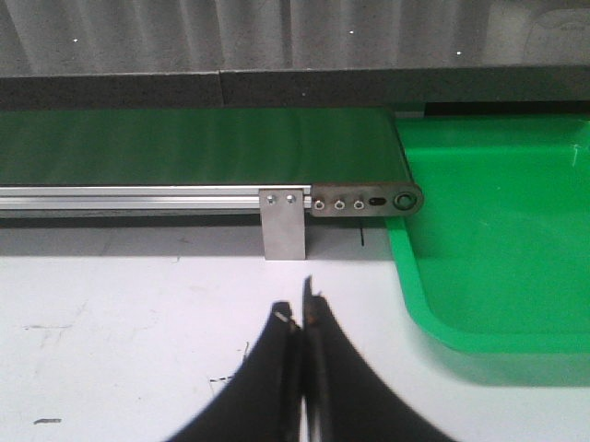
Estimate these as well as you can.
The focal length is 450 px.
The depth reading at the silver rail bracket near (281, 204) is 13 in.
